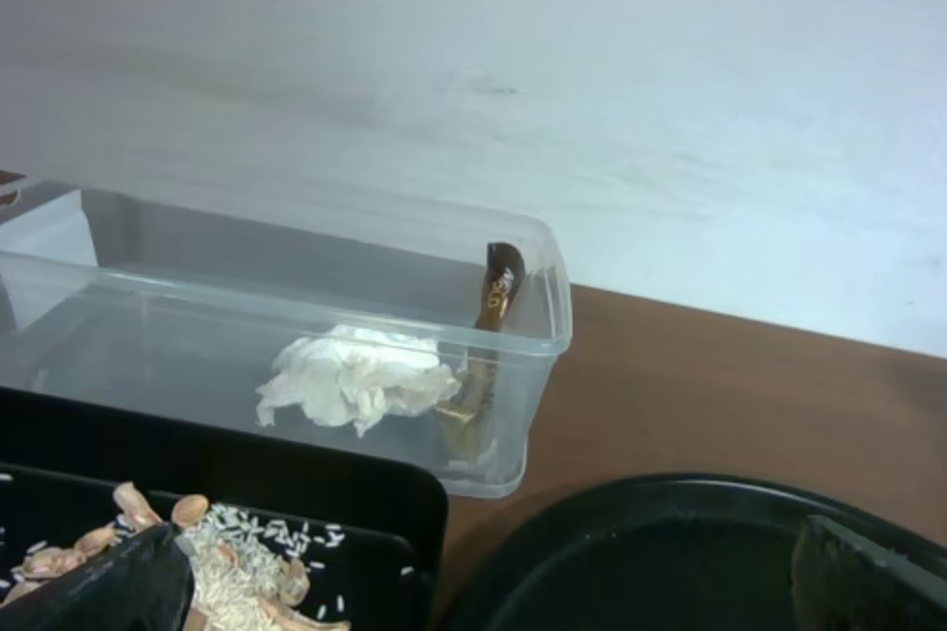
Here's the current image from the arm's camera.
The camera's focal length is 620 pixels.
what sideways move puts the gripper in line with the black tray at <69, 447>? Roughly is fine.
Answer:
Best guess: 8in left.
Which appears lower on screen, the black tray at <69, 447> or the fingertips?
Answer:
The fingertips are lower in the 2D image.
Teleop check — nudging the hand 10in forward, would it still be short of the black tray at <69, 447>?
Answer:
No
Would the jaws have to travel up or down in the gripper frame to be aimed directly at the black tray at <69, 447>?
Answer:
Shift down.
